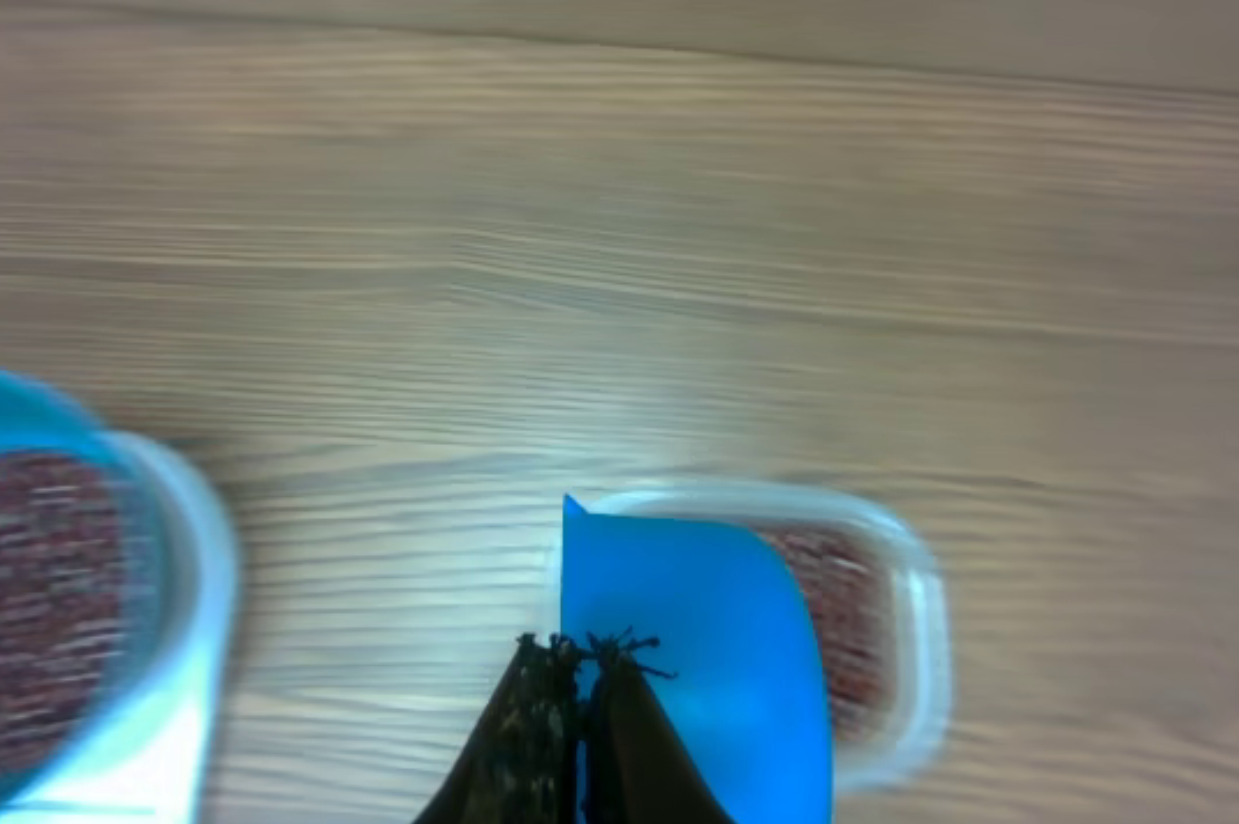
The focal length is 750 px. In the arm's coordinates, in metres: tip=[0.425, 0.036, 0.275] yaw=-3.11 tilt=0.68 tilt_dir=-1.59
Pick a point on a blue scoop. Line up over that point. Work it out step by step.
Blue scoop: pixel (695, 577)
Spot straight below the gripper: (570, 626)
Gap right in the picture ≈ 0.021 m
Gap up in the picture ≈ 0.015 m
Picture right, in the arm's axes = (cos(yaw), sin(yaw)) = (cos(-3.11), sin(-3.11)) = (-1.000, -0.032)
Picture up, in the arm's axes = (-sin(yaw), cos(yaw)) = (0.032, -1.000)
Move = gap right · picture right + gap up · picture up = 0.021 · (-1.000, -0.032) + 0.015 · (0.032, -1.000) = (-0.021, -0.016) m
Goal = tip + move = (0.425, 0.036) + (-0.021, -0.016) = (0.404, 0.020) m
Distance to move = √((-0.021)² + (-0.016)²) = 0.026 m
Already lined up (within 0.02 m)? 0.026 ≥ 0.02, so no
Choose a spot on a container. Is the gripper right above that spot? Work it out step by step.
Container: pixel (881, 755)
Spot straight below the gripper: (570, 626)
Gap right in the picture ≈ 0.123 m
Gap up in the picture ≈ -0.047 m
Picture right, in the arm's axes = (cos(yaw), sin(yaw)) = (cos(-3.11), sin(-3.11)) = (-1.000, -0.032)
Picture up, in the arm's axes = (-sin(yaw), cos(yaw)) = (0.032, -1.000)
Move = gap right · picture right + gap up · picture up = 0.123 · (-1.000, -0.032) + (-0.047) · (0.032, -1.000) = (-0.125, 0.043) m
Goal = tip + move = (0.425, 0.036) + (-0.125, 0.043) = (0.300, 0.079) m
Distance to move = √((-0.125)² + 0.043²) = 0.132 m
Lined up (within 0.02 m)? 0.132 ≥ 0.02, so no
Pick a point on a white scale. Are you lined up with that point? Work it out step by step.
White scale: pixel (123, 785)
Spot straight below the gripper: (570, 626)
Gap right in the picture ≈ -0.192 m
Gap up in the picture ≈ -0.067 m
Picture right, in the arm's axes = (cos(yaw), sin(yaw)) = (cos(-3.11), sin(-3.11)) = (-1.000, -0.032)
Picture up, in the arm's axes = (-sin(yaw), cos(yaw)) = (0.032, -1.000)
Move = gap right · picture right + gap up · picture up = -0.192 · (-1.000, -0.032) + (-0.067) · (0.032, -1.000) = (0.190, 0.073) m
Goal = tip + move = (0.425, 0.036) + (0.190, 0.073) = (0.615, 0.109) m
Distance to move = √(0.190² + 0.073²) = 0.204 m
Lined up (within 0.02 m)? 0.204 ≥ 0.02, so no
